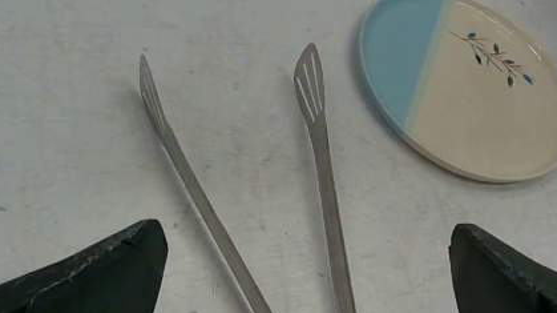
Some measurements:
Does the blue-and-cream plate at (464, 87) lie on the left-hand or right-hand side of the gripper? right
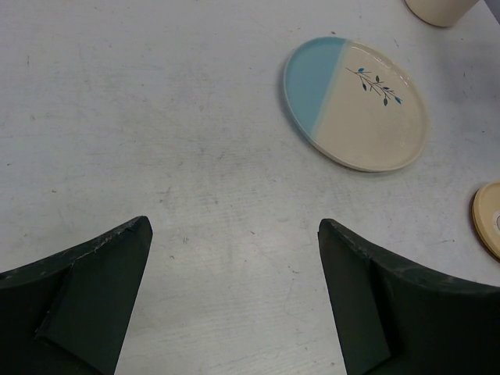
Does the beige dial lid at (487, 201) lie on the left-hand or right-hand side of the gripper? right
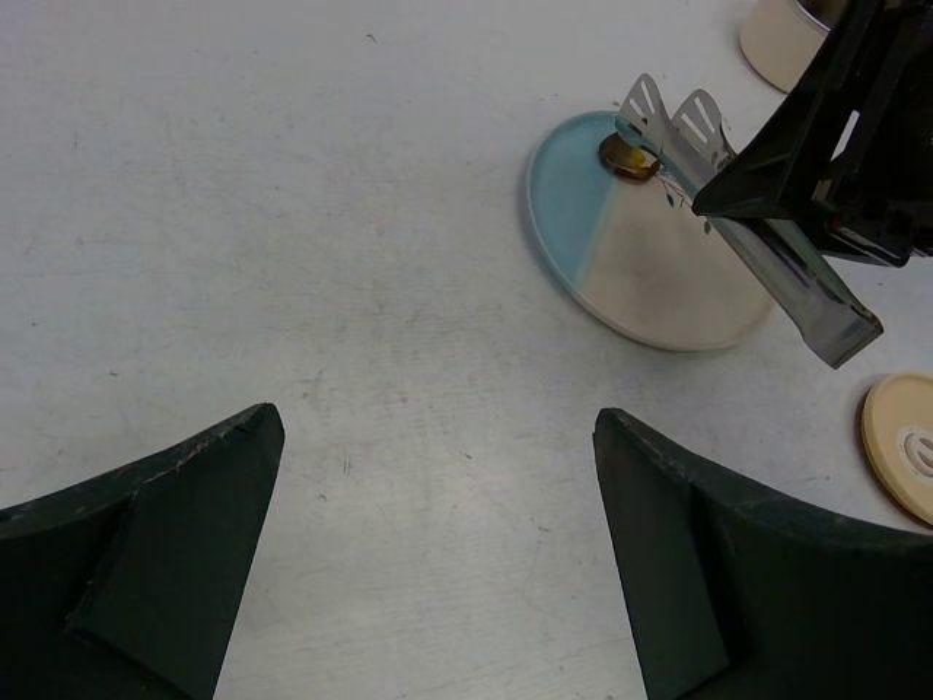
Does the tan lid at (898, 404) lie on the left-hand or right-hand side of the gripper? right
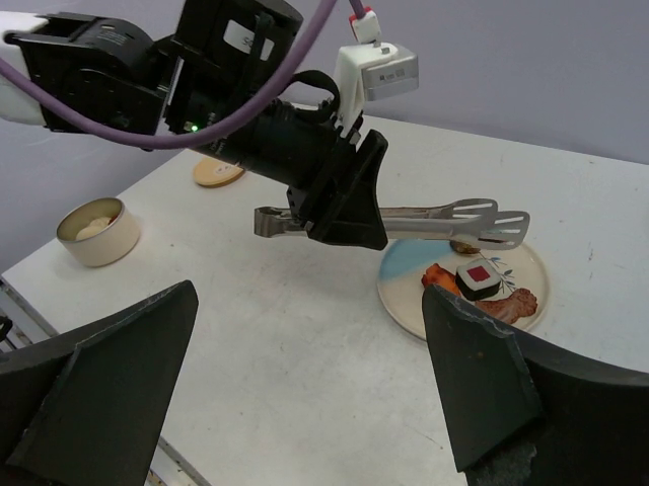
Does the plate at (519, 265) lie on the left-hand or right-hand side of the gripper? right
